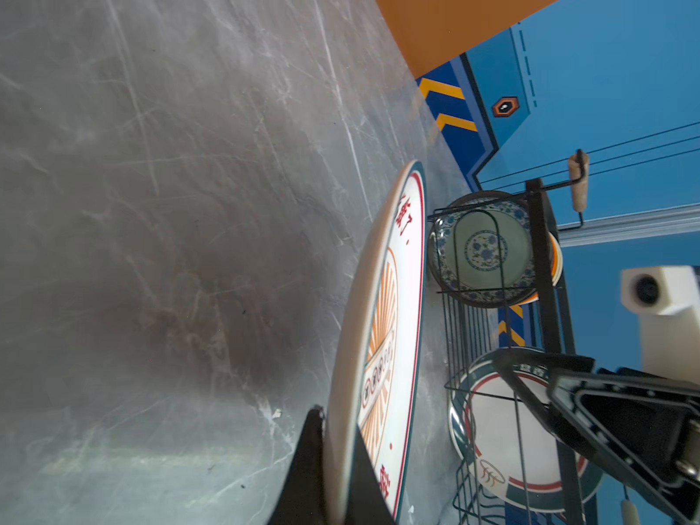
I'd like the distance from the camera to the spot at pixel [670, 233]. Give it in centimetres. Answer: Approximately 74.2 centimetres.
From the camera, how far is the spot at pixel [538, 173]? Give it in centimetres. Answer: Approximately 70.6 centimetres.
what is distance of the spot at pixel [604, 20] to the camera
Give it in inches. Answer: Approximately 17.2 inches.
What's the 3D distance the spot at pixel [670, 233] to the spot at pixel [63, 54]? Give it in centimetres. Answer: Approximately 107.6 centimetres.
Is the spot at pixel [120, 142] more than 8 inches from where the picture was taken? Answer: No.
